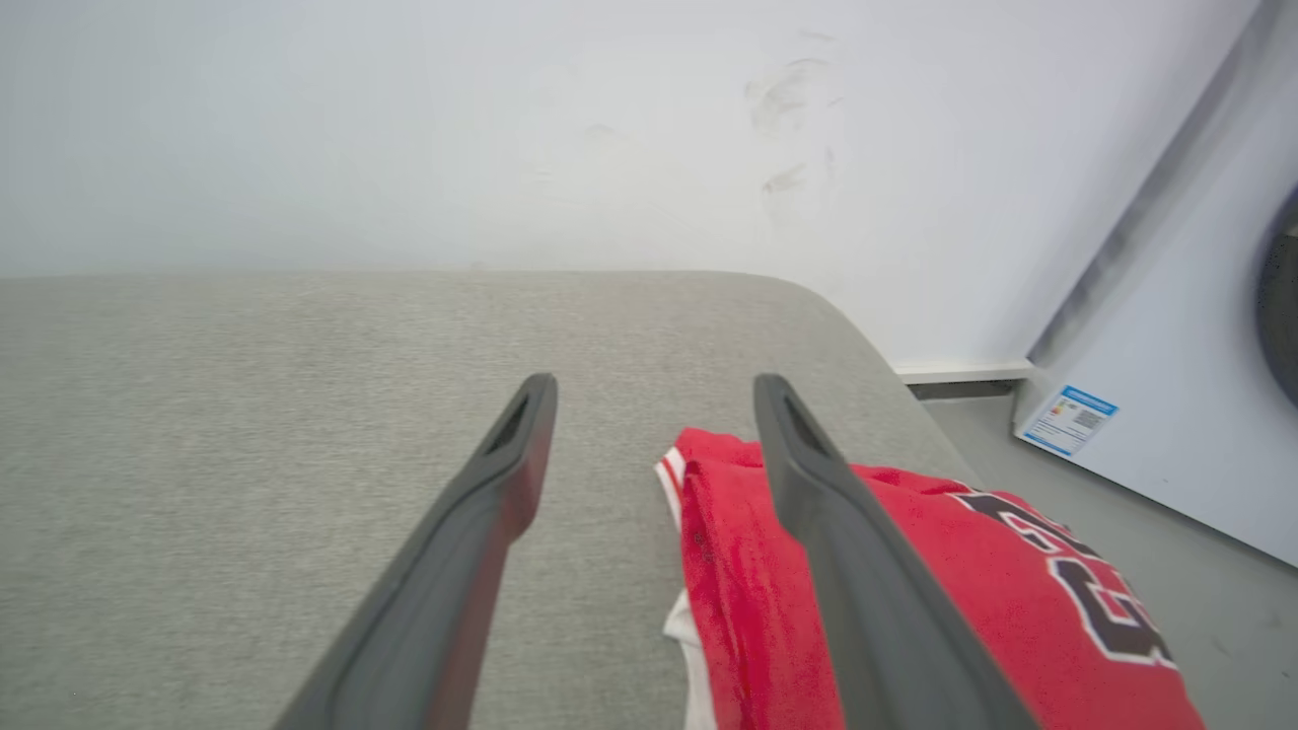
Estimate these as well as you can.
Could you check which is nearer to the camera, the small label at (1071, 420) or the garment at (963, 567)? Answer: Looks like the garment.
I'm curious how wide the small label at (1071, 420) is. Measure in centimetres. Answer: Somewhere near 10.7 cm.
